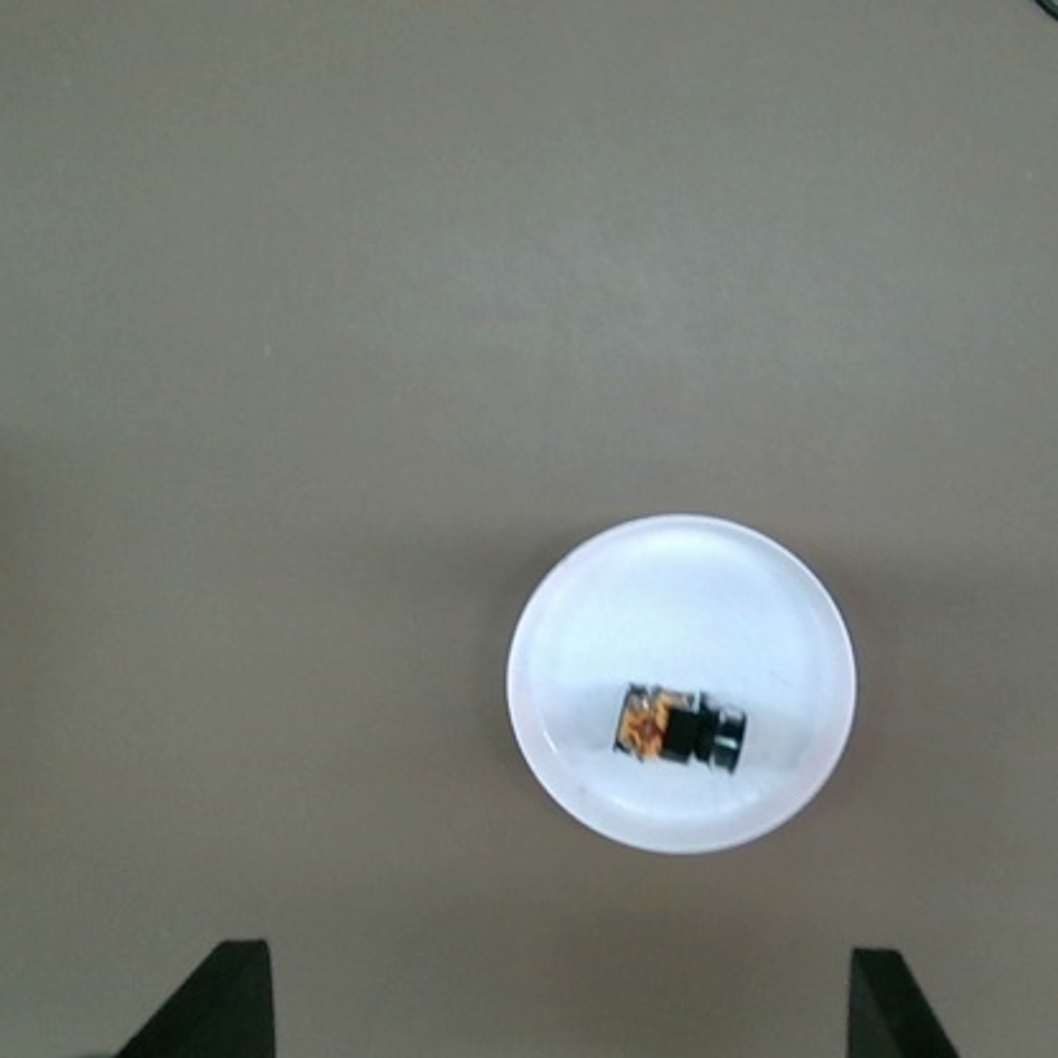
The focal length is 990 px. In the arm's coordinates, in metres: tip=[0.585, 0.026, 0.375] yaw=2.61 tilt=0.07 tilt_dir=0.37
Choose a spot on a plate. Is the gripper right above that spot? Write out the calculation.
Plate: at (675, 604)
Where the gripper would land: (638, 607)
Gap right in the picture ≈ 0.020 m
Gap up in the picture ≈ 0.002 m
Picture right, in the arm's axes = (cos(yaw), sin(yaw)) = (cos(2.61), sin(2.61)) = (-0.862, 0.507)
Picture up, in the arm's axes = (-sin(yaw), cos(yaw)) = (-0.507, -0.862)
Move = gap right * picture right + gap up * picture up = 0.020 * (-0.862, 0.507) + 0.002 * (-0.507, -0.862) = (-0.018, 0.008) m
New position = tip + move = (0.585, 0.026) + (-0.018, 0.008) = (0.567, 0.034) m
Length of the move = sqrt((-0.018)^2 + 0.008^2) = 0.01970 m
Lined up (within 0.02 m)? 0.01970 < 0.02, so yes
